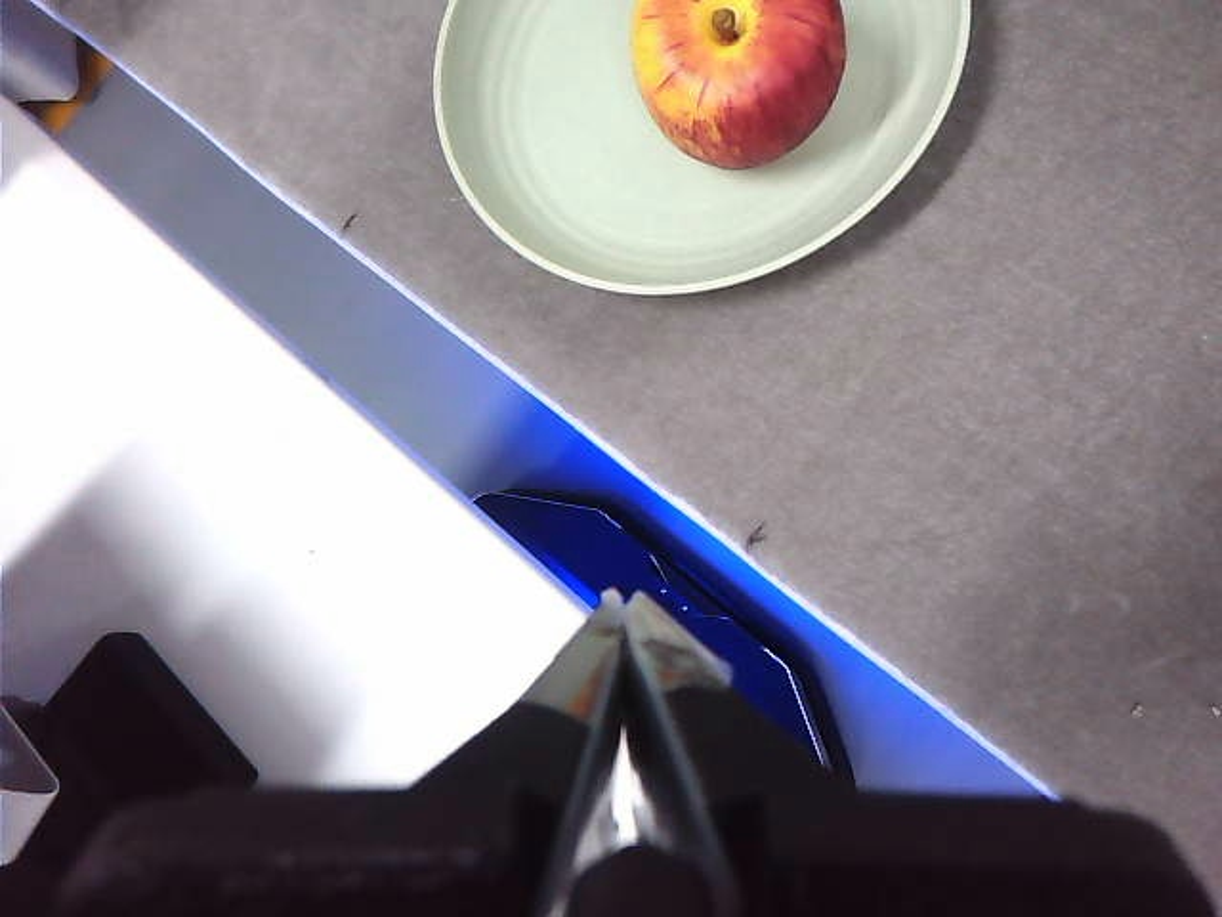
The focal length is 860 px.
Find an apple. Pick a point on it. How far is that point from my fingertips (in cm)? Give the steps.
Where the fingertips would meet: at (625, 621), depth ~ 13.4 cm
Apple: at (736, 75), depth ~ 27.1 cm
Ahead = object depth - fingertip depth = 27.1 - 13.4 = 13.7 cm
Right of the fingertips ~ 3.5 cm
Down from the fingertips ~ -14.5 cm
Distance = sqrt(ahead**2 + right**2 + down**2) = sqrt(13.7**2 + 3.5**2 + (-14.5)**2) = 20.3 cm
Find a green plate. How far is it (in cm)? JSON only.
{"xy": [558, 157], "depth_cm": 35.5}
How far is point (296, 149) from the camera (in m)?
0.392
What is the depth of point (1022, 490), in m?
0.288
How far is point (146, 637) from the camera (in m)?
0.366
